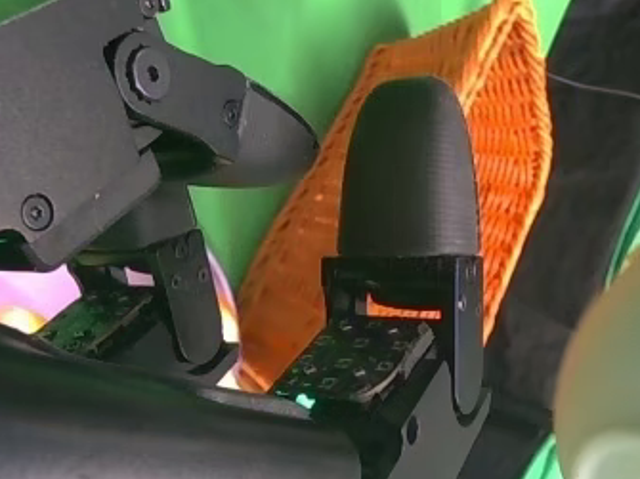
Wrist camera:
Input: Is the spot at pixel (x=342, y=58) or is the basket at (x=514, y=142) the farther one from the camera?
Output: The basket at (x=514, y=142).
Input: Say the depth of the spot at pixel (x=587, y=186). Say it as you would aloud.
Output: Nine hundred fifty-seven millimetres.
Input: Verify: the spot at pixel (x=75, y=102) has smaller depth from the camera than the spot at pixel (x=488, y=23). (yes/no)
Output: Yes.
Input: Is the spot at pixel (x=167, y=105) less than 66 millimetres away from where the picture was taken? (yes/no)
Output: No.
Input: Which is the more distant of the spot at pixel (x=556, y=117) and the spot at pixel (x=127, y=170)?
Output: The spot at pixel (x=556, y=117).
